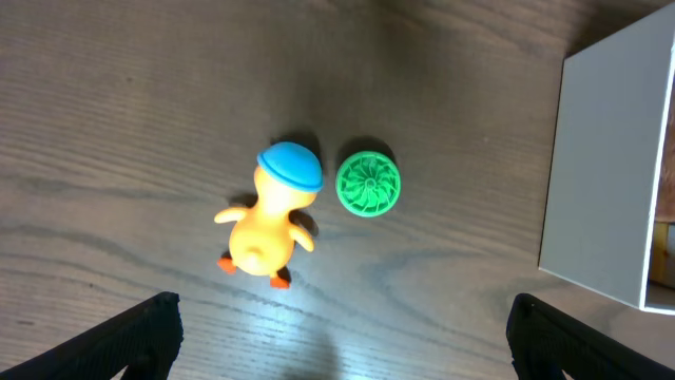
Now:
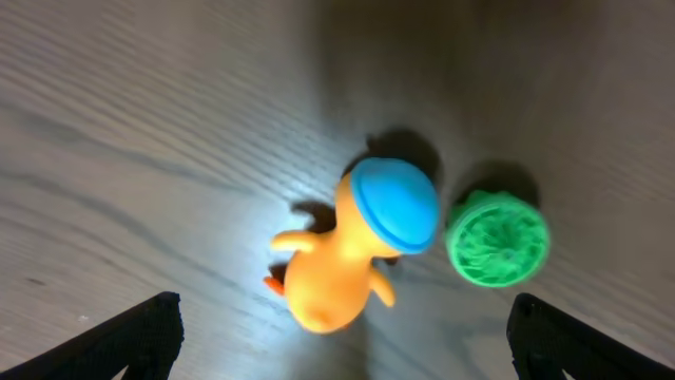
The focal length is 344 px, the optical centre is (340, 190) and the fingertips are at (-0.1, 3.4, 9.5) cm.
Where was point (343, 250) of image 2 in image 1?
[265, 209]
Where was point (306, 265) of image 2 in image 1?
[241, 226]
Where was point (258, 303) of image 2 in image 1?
[218, 290]
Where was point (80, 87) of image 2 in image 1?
[66, 150]
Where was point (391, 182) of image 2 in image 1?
[283, 151]
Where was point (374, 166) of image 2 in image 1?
[272, 147]
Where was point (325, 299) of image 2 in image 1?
[257, 240]
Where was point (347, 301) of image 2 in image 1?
[275, 242]
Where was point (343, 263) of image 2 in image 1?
[266, 217]
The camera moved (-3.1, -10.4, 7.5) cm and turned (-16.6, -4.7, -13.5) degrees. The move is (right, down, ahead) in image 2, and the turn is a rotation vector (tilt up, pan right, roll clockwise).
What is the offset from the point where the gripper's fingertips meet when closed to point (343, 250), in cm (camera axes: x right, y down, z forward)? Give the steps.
In image 1: (265, 209)
Lens distortion: small
With the camera's turn undone = (265, 209) rotated by (16.6, 4.7, 13.5) degrees = (302, 94)
Shift in y = 94 - 250 = -156 px
Pixels from centre = 94 - 190 = -96 px
Depth = (focal length * move down - pixels from centre * move ahead) / shift = (344 * (-10.4) - (-96) * 7.5) / (-156) = (-3577.6 - (-720)) / (-156) = -2857.6 / (-156) = 18.3 cm
Right of the camera = (x - centre x) * depth / focal length = (343 - 340) * 18.3 / 344 = 0.2 cm
Down from the camera = (y - centre y) * depth / focal length = (250 - 190) * 18.3 / 344 = 3.2 cm
From the fingertips = (right, down, depth) - fingertips = (0.2, 3.2, 18.3) - (-0.1, 3.4, 9.5) = (0.3, -0.2, 8.8) cm
Would closing now pinch that exact spot? no
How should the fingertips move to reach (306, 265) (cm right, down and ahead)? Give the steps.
In image 1: (241, 226)
Lens distortion: small
With the camera's turn undone = (241, 226) rotated by (16.6, 4.7, 13.5) degrees = (275, 106)
Shift in y = 106 - 265 = -159 px
Pixels from centre = 106 - 190 = -84 px
Depth = (focal length * move down - pixels from centre * move ahead) / shift = (344 * (-10.4) - (-84) * 7.5) / (-159) = (-3577.6 - (-630)) / (-159) = -2947.6 / (-159) = 18.5 cm
Right of the camera = (x - centre x) * depth / focal length = (306 - 340) * 18.5 / 344 = -1.8 cm
Down from the camera = (y - centre y) * depth / focal length = (265 - 190) * 18.5 / 344 = 4.0 cm
From the fingertips = (right, down, depth) - fingertips = (-1.8, 4.0, 18.5) - (-0.1, 3.4, 9.5) = (-1.7, 0.6, 9.0) cm
Would closing now pinch that exact spot? no
